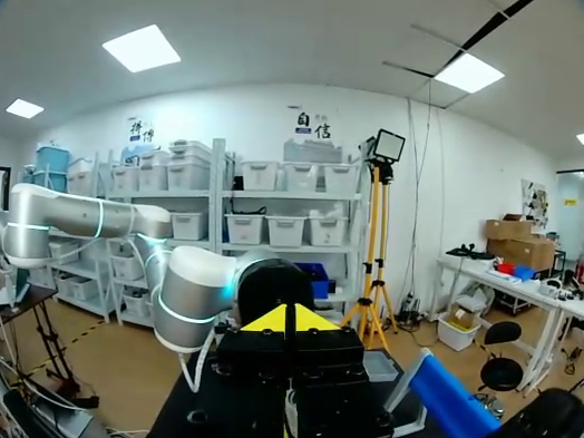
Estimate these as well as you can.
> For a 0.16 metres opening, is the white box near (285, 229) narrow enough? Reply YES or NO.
NO
